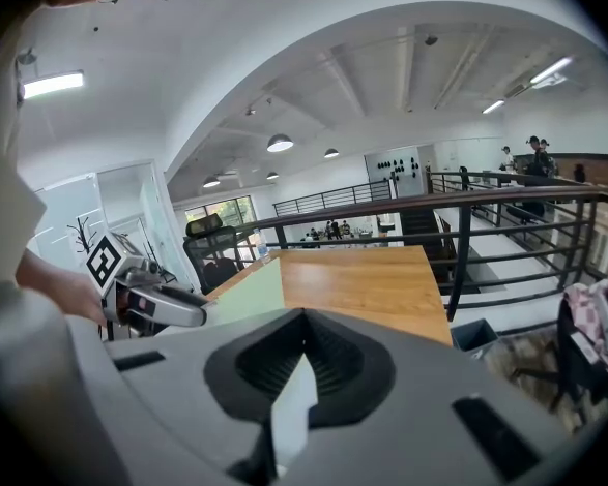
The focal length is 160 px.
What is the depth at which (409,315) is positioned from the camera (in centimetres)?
37.8

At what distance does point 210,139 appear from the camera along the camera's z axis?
3706 millimetres

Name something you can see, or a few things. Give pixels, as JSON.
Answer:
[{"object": "black railing", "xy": [462, 241]}]

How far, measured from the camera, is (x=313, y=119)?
14.026 feet

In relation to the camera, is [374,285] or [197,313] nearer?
[197,313]

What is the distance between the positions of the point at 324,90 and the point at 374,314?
488.0 centimetres

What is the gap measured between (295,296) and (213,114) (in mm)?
1762

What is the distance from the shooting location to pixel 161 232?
238.1cm

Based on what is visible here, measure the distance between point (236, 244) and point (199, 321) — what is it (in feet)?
4.55

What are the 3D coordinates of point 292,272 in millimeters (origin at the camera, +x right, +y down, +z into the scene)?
(-59, 153, 804)

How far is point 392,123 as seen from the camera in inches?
177.02

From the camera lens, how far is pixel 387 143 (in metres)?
5.03

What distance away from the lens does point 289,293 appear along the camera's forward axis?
25.41 inches

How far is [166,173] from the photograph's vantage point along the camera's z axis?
6.444 feet

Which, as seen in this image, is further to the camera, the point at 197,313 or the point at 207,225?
the point at 207,225

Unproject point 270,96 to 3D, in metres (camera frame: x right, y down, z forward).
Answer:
(-0.774, -3.367, 2.733)

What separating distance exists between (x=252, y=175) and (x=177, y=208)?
2.96 metres

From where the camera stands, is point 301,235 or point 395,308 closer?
point 395,308
